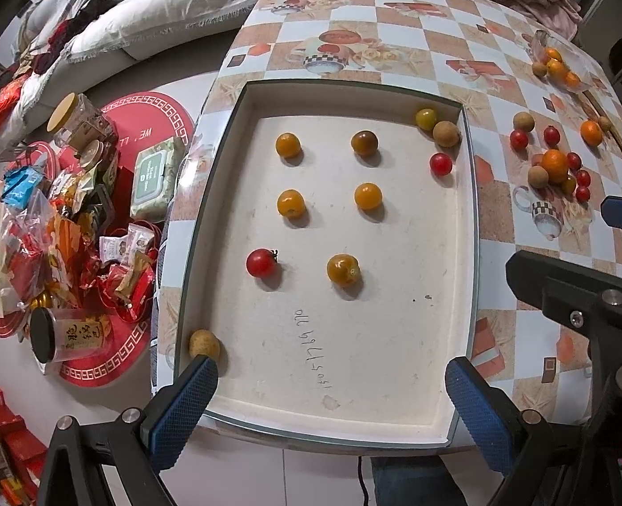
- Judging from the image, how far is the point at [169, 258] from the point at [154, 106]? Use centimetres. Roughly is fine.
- 55 centimetres
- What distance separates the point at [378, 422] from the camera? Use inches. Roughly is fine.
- 7 inches
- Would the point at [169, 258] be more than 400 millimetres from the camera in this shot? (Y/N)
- N
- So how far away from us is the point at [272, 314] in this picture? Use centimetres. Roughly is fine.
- 20 centimetres
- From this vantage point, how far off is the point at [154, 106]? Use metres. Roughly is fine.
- 0.53 metres
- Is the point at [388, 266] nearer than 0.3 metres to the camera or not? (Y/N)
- Y
